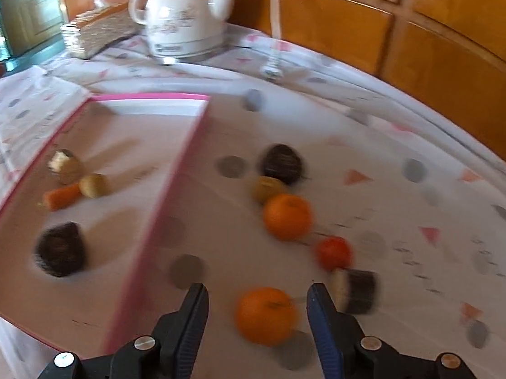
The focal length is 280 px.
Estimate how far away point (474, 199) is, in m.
0.27
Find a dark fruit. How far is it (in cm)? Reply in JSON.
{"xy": [282, 163], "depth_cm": 26.4}
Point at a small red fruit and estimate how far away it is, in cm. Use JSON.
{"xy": [334, 251], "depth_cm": 21.6}
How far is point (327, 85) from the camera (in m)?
0.40
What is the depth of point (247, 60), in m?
0.44
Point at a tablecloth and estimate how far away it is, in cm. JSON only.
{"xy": [444, 216], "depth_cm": 27.1}
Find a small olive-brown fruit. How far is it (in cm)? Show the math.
Pixel: (269, 188)
Endpoints: (252, 195), (280, 181)
Apparent size = √((280 - 252)² + (195 - 181)²) = 31 px
True size ≈ 2.8 cm
Distance = focal length × true size / apparent size = 280 × 2.8 / 31 = 25.3 cm
